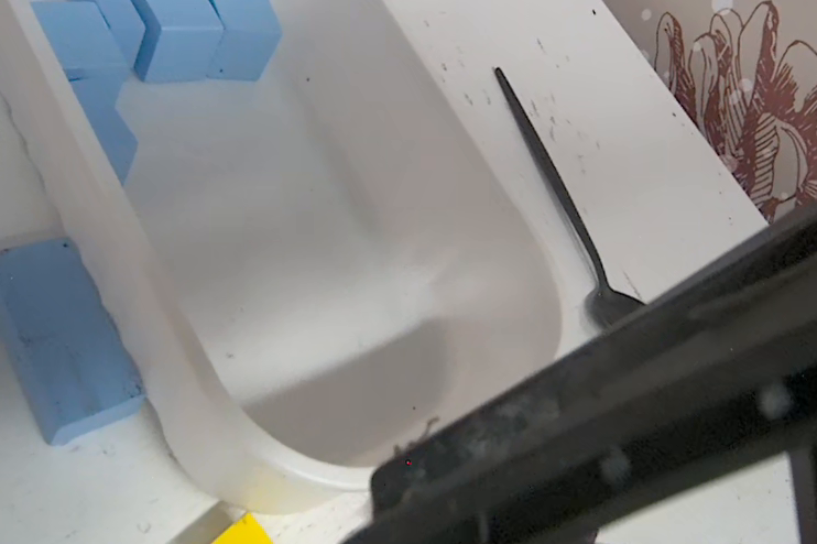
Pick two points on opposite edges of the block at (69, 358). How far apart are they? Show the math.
Actual size ~ 6.3 cm
Edge pixels: (19, 247), (100, 427)
Size in pixels = sqrt((100 - 19)**2 + (427 - 247)**2) = 197 px
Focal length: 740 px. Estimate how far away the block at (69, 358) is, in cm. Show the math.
Depth = focal length * actual size / size in pixels = 740 * 6.3 / 197 = 23.7 cm
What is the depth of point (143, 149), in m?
0.304
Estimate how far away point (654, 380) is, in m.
0.068
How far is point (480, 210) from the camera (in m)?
0.332
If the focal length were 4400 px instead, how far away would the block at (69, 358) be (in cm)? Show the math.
Depth = focal length * actual size / size in pixels = 4400 * 6.3 / 197 = 140.7 cm
